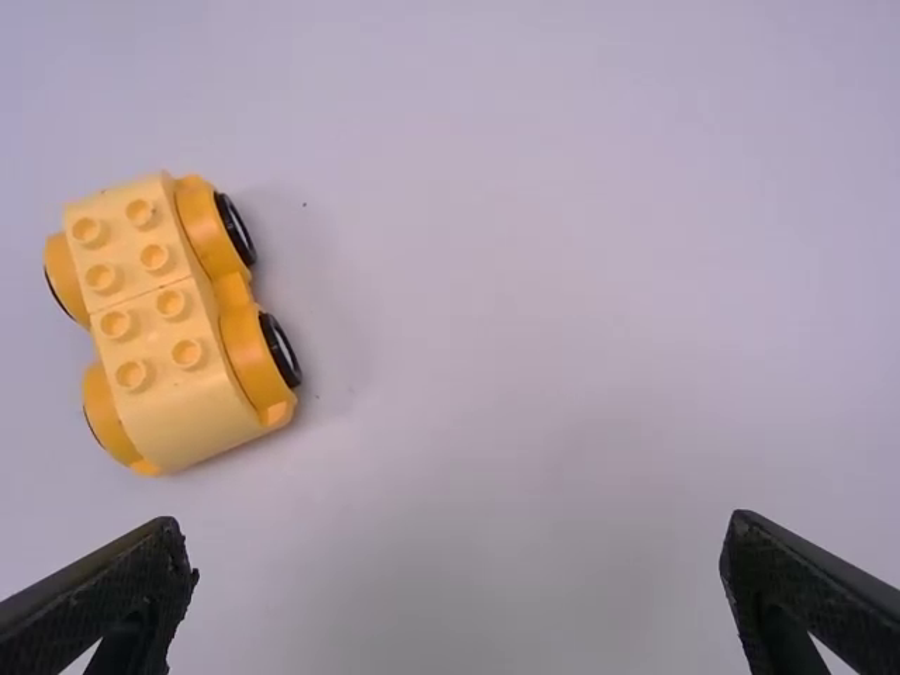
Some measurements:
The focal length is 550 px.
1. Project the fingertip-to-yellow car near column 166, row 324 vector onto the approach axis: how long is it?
It's 2.9 inches.
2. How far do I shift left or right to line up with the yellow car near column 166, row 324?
Something like 3.3 inches to the left.
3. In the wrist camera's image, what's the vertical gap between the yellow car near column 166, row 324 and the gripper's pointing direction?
Estimate: 0.4 inches up.
